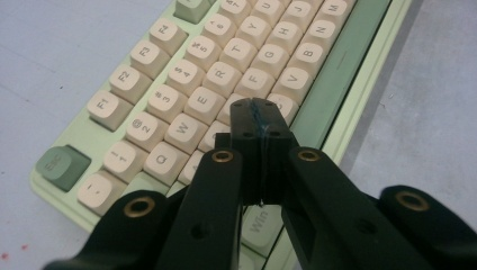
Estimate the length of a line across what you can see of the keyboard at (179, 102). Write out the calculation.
True span ≈ 19.9 cm
Edges: (60, 135), (392, 44)
Span in the image = √((392 - 60)² + (135 - 44)²) = 344 px
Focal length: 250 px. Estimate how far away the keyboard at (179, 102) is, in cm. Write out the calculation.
Distance from the camera = focal length × true span / span in the image = 250 × 19.9 / 344 = 14.5 cm
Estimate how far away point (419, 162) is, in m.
0.133
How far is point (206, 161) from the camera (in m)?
0.075
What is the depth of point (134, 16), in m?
0.214
